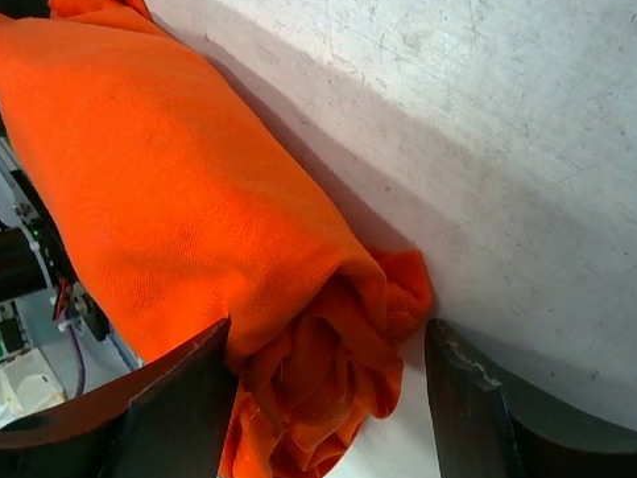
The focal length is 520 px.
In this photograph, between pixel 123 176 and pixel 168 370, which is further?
pixel 123 176

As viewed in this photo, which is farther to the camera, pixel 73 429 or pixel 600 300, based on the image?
pixel 600 300

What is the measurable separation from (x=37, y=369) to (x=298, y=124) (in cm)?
83.6

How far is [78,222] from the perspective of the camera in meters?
0.158

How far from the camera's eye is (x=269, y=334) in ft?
0.426

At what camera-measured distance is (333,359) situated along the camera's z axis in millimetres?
143

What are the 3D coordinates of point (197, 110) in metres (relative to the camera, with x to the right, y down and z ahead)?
(-0.035, -0.037, 0.155)

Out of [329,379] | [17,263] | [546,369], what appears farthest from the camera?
[17,263]

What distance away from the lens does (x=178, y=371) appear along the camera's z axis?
0.333ft

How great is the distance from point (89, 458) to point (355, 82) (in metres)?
0.111

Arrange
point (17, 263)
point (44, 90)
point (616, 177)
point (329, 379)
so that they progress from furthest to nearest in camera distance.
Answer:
point (17, 263) > point (44, 90) > point (329, 379) > point (616, 177)

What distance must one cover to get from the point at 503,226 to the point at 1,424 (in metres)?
0.888

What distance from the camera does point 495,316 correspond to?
0.420 ft

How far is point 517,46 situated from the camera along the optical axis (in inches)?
4.10

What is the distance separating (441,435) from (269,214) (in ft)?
0.226

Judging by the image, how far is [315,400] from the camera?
0.144 m

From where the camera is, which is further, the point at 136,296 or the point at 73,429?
the point at 136,296

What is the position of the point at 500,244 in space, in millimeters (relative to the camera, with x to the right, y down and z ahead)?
(43, 1, 121)

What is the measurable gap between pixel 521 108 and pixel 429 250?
0.046m

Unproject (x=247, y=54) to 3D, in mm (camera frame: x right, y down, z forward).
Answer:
(-23, -61, 178)

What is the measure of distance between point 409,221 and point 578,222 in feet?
0.156

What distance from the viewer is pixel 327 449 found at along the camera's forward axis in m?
0.163

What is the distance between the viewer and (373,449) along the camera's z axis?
0.189 metres
